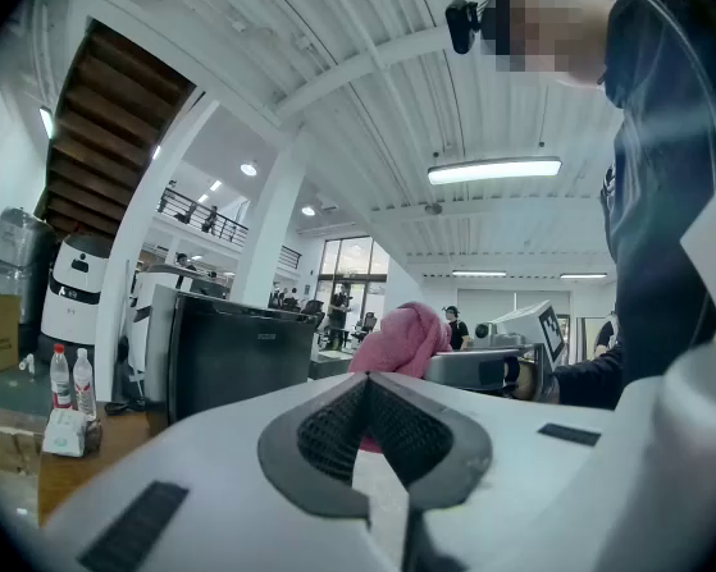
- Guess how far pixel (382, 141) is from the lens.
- 1.63 m, roughly.
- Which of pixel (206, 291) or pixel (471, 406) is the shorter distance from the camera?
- The closer one is pixel (471, 406).
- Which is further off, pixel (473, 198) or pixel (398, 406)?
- Pixel (473, 198), I'd say.
